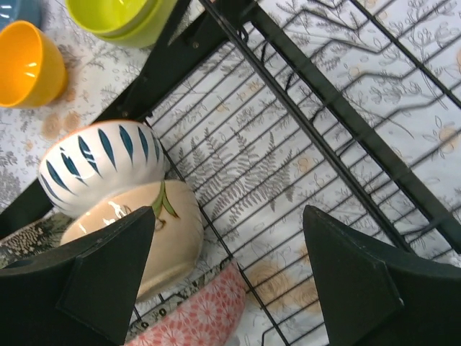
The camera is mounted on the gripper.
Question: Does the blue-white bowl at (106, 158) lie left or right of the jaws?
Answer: left

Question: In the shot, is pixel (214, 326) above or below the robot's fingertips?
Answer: below

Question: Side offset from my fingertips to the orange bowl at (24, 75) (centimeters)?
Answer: left 28.7 centimeters

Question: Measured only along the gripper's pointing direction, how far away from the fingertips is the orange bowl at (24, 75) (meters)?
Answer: 0.276 meters

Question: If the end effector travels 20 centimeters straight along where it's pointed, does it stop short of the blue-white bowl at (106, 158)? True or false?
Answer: false

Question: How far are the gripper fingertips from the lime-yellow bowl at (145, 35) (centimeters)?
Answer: 23.7 centimeters

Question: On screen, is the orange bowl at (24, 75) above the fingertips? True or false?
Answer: true

